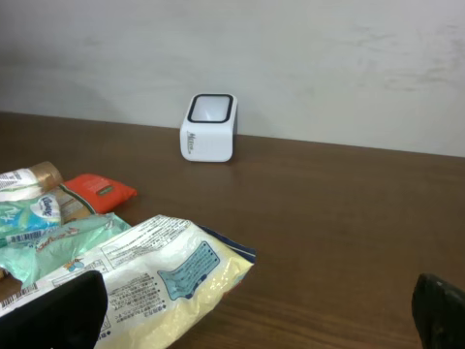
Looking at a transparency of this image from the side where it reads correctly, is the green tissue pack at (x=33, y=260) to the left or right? Left.
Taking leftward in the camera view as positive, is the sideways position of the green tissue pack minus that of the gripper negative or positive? Positive.
